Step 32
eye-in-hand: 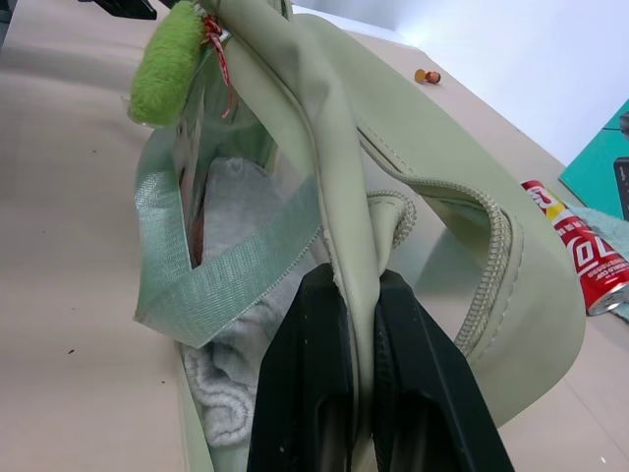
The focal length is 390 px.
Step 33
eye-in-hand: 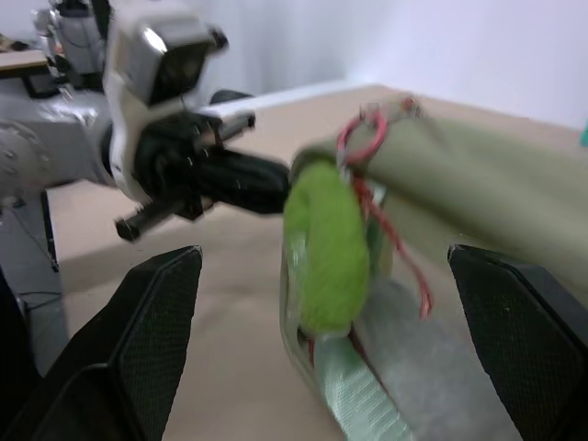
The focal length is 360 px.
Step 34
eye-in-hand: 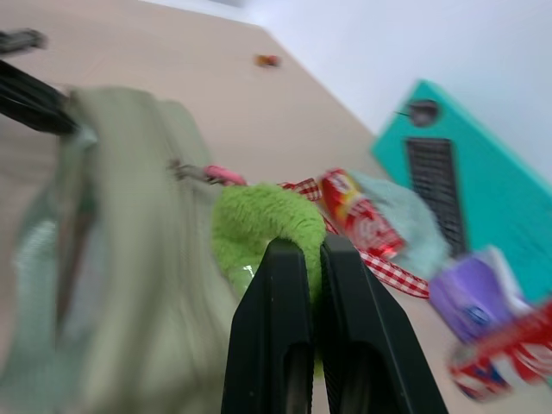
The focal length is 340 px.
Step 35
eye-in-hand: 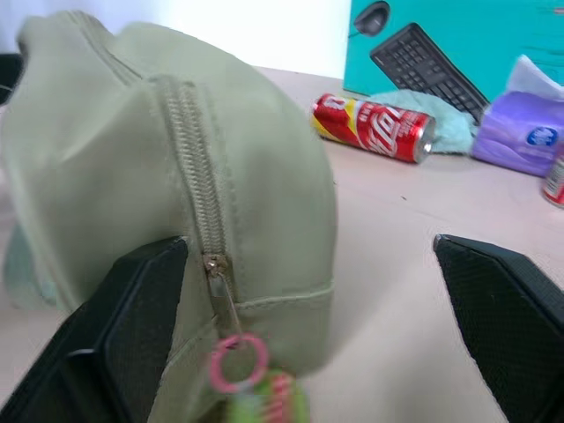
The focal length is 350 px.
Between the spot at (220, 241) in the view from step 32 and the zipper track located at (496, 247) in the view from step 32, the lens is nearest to the zipper track located at (496, 247) in the view from step 32.
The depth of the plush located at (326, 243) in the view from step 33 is 133 mm.
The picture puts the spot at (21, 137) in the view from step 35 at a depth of 83 mm.
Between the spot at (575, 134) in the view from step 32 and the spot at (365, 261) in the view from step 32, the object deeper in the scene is the spot at (575, 134) in the view from step 32.
